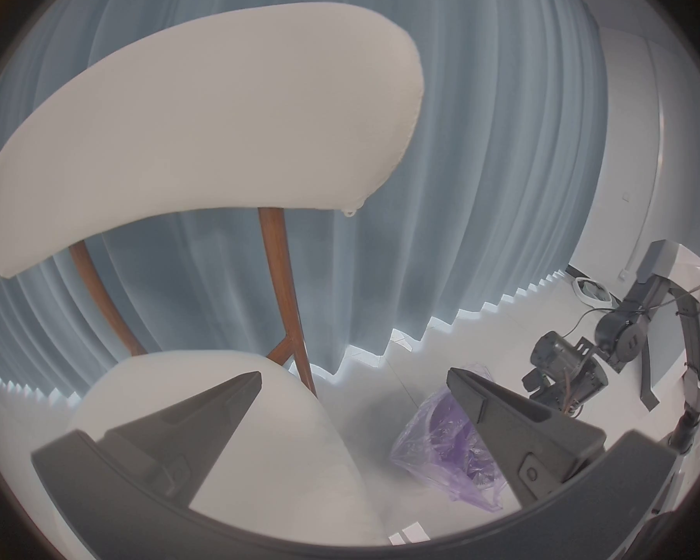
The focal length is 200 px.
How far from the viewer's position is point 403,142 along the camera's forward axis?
98 mm

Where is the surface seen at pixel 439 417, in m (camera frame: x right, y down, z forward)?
(0.199, 0.309, 0.375)

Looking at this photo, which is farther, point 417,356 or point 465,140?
point 417,356

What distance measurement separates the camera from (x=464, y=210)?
0.54 metres

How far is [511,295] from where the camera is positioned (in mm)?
1057

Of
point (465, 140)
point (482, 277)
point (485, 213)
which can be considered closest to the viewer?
point (465, 140)

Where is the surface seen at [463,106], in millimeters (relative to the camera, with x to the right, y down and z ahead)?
(286, -435, 360)

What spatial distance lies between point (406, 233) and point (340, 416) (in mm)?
588

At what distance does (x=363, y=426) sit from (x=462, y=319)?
72.6 centimetres

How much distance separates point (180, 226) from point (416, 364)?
2.860 ft

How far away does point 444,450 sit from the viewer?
319 mm

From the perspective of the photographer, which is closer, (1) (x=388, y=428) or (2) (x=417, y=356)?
(1) (x=388, y=428)

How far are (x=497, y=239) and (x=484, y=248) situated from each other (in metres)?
0.13

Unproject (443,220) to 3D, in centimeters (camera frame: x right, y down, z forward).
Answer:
(29.9, -18.8, 59.0)

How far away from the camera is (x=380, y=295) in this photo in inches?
25.01

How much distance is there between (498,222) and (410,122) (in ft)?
2.57

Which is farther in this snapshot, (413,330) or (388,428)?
(413,330)

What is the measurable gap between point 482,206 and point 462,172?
18.1 centimetres

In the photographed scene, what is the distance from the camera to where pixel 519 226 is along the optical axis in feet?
2.27

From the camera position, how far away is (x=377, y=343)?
2.390ft

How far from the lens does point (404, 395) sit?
62.4 cm

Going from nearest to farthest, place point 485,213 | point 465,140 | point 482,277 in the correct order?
point 465,140 → point 485,213 → point 482,277

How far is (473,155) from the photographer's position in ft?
1.40
